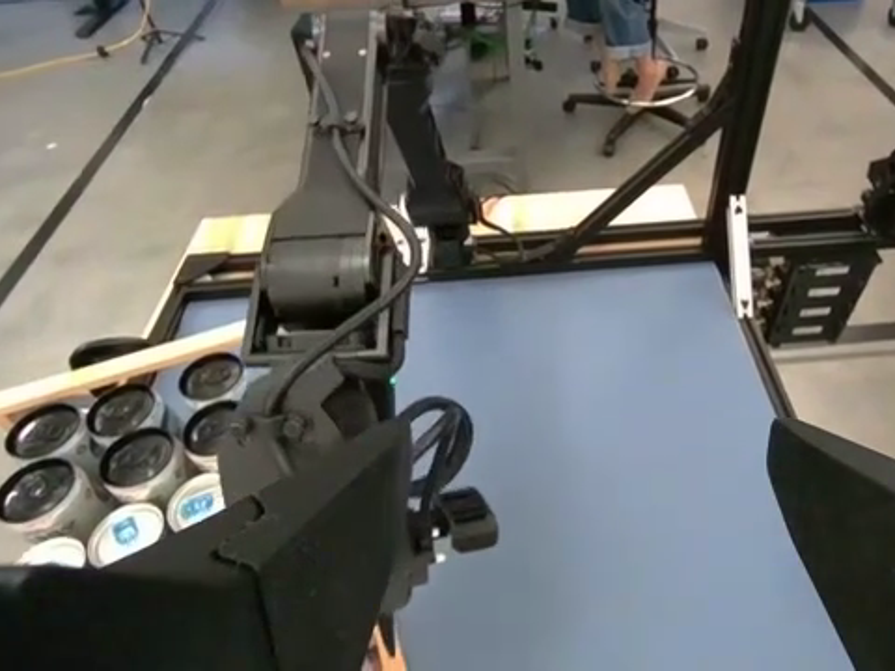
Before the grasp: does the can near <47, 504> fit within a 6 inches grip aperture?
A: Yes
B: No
A
